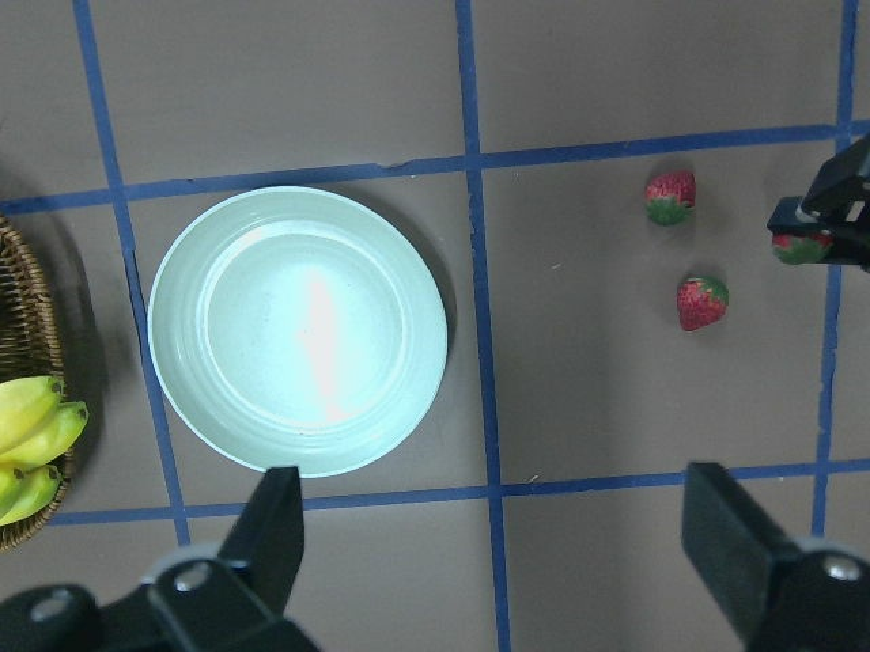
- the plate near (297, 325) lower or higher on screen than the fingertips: higher
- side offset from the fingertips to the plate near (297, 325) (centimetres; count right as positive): -12.0
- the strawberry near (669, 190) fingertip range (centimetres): 29.0
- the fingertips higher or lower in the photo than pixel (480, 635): higher
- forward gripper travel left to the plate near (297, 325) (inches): 10.9
